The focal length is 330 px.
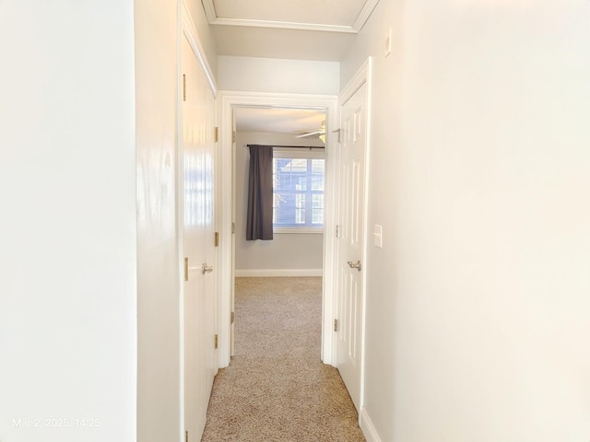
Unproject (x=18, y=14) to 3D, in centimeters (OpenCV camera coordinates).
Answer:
(-62, -47, 76)

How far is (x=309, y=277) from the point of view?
218 inches

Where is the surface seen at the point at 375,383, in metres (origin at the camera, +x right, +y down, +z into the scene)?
(0.43, 0.86, 1.78)

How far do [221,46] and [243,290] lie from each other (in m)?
3.26

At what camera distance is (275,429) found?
1924 millimetres

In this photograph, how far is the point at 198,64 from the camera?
174 centimetres

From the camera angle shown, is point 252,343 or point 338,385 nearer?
point 338,385

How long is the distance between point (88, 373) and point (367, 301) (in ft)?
4.68

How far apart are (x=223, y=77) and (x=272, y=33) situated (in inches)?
21.6

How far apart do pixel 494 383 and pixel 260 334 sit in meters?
2.61

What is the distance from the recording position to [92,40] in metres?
0.78

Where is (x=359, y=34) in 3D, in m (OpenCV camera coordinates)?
(0.41, -1.17, 2.10)

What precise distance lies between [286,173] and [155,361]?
466cm

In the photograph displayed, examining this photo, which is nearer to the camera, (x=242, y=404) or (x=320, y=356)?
(x=242, y=404)

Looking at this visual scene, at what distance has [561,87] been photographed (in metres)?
0.70

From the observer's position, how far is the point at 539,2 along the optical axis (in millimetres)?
755

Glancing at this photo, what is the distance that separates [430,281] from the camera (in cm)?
123

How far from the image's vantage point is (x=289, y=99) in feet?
8.46

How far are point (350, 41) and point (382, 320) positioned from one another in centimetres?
182

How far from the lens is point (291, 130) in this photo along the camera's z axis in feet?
16.6

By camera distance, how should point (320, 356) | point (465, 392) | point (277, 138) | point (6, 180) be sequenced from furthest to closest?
point (277, 138) → point (320, 356) → point (465, 392) → point (6, 180)

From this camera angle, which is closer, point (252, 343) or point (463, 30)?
point (463, 30)

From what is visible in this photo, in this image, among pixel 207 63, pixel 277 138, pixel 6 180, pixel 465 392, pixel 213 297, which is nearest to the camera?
pixel 6 180
